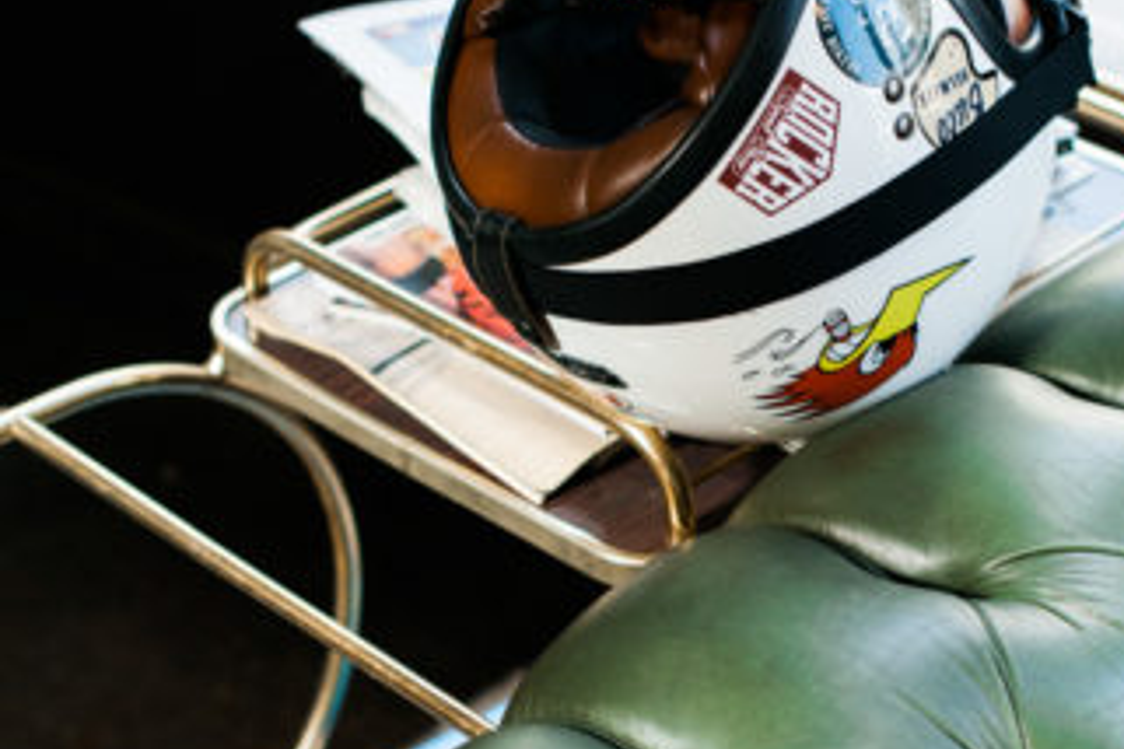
Tell me the distance from the camera to the helmet sticker @ [852, 351].
1.41 m
Measure longest side of the helmet sticker @ [852, 351].
0.10 m
